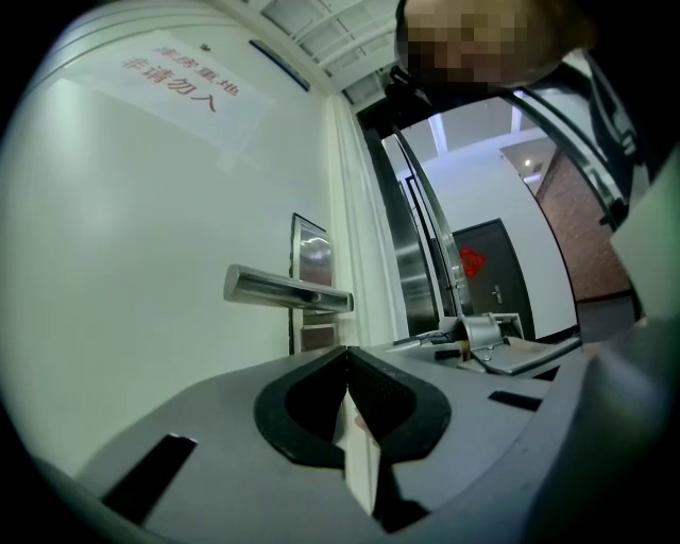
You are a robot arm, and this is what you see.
> Estimate depth: the spot at pixel (302, 134). [inches] Reply in plain English.
The camera's distance to the spot at pixel (302, 134) comes out to 11.6 inches.
> Which is nearer to the camera, would you say: the spot at pixel (345, 209) or the spot at pixel (321, 328)? Reply in plain English.
Of the spot at pixel (321, 328) and the spot at pixel (345, 209), the one nearer the lens is the spot at pixel (321, 328).
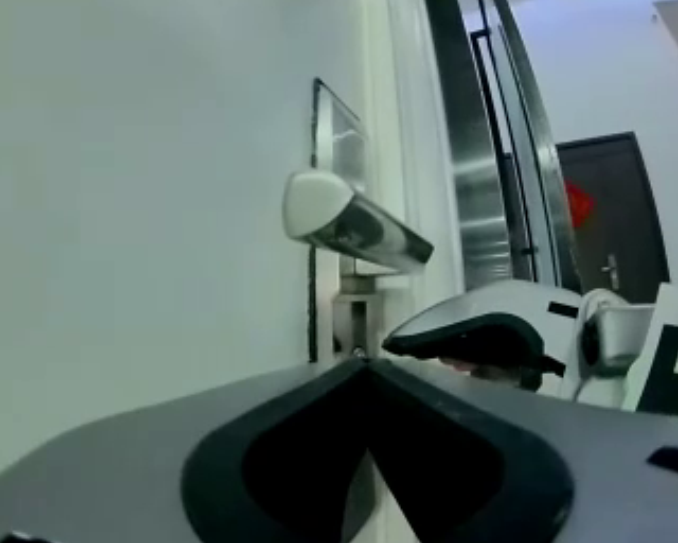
> Estimate depth: the spot at pixel (151, 132). [inches] Reply in plain English.
The camera's distance to the spot at pixel (151, 132) comes out to 4.2 inches.
> Which is nearer to the camera, would you say: the spot at pixel (193, 164) or the spot at pixel (433, 391)? Reply in plain English.
Of the spot at pixel (433, 391) and the spot at pixel (193, 164), the one nearer the lens is the spot at pixel (433, 391).
